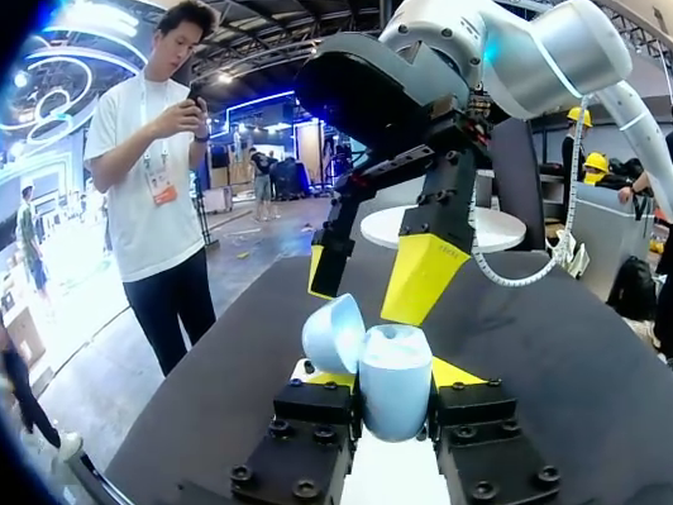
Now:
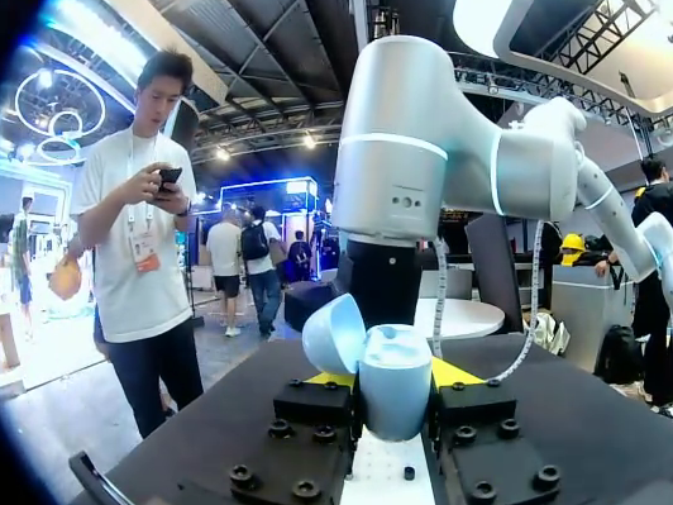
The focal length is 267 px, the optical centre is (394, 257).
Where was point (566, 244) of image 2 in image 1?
[589, 163]
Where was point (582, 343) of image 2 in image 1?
[600, 268]
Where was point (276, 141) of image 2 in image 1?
[281, 55]
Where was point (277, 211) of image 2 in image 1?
[287, 123]
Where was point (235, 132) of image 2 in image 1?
[236, 54]
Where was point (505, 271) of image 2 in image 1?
[529, 182]
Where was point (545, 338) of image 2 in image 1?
[565, 257]
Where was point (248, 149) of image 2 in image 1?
[252, 68]
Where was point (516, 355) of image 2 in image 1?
[541, 277]
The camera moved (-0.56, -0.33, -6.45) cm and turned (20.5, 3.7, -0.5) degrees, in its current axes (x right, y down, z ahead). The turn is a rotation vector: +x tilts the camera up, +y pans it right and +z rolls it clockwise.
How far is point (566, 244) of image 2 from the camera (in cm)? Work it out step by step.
In image 1: (589, 163)
Lens distortion: too large to triangulate
Estimated depth ≈ 192.4 cm
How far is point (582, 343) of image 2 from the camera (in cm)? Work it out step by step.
In image 1: (600, 268)
Lens distortion: too large to triangulate
Estimated depth ≈ 159.9 cm
